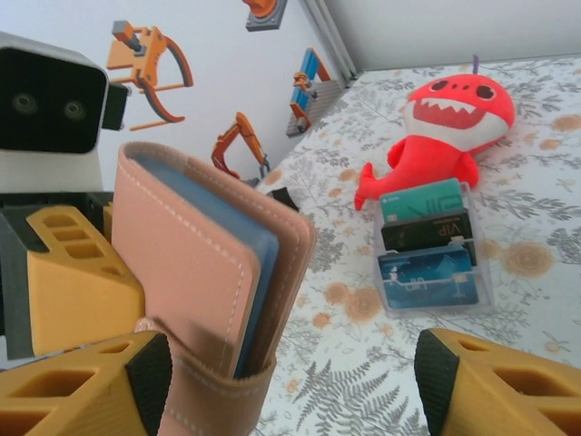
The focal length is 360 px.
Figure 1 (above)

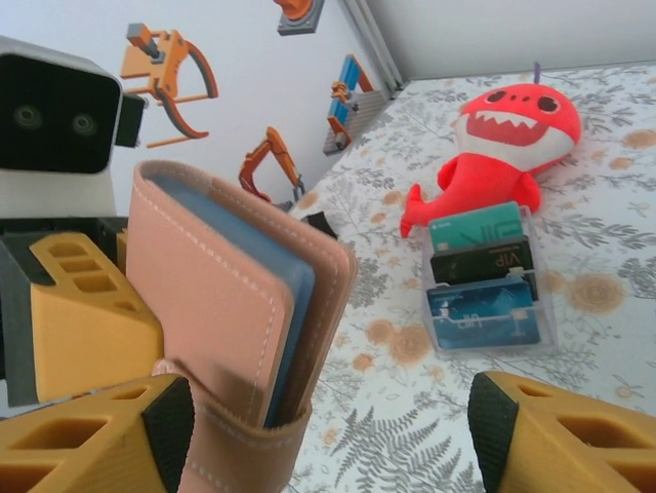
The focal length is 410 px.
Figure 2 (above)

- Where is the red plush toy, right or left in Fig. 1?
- right
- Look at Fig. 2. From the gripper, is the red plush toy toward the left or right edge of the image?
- right
